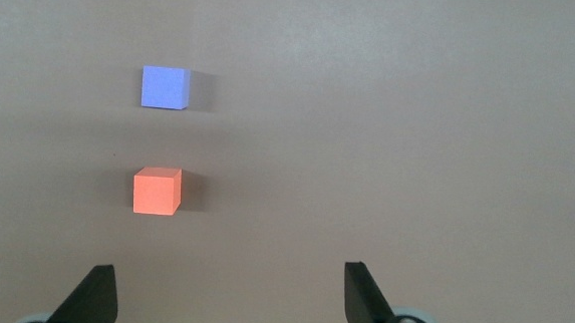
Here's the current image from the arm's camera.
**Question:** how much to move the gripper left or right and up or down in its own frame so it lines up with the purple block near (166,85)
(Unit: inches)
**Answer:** Move the gripper 4.6 in to the left and 3.0 in up.

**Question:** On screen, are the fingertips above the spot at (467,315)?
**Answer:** Yes.

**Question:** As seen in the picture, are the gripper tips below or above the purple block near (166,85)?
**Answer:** In the picture, the gripper tips are below the purple block near (166,85).

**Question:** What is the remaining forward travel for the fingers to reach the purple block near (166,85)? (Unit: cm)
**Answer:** Estimated 41.9 cm.

